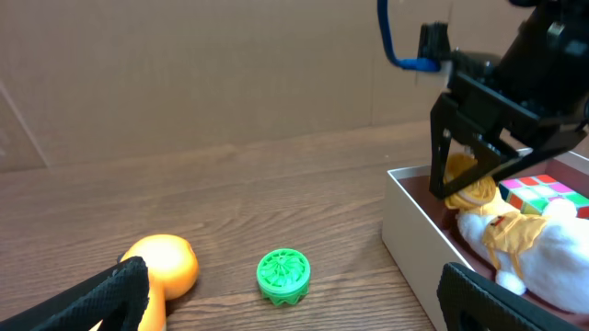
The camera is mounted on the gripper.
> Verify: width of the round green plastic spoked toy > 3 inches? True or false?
false
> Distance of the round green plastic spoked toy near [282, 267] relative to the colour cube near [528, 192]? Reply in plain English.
That's roughly 10.2 inches.
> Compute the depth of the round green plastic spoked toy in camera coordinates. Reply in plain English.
Approximately 11.3 inches.
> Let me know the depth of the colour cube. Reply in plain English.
That's 11.8 inches.
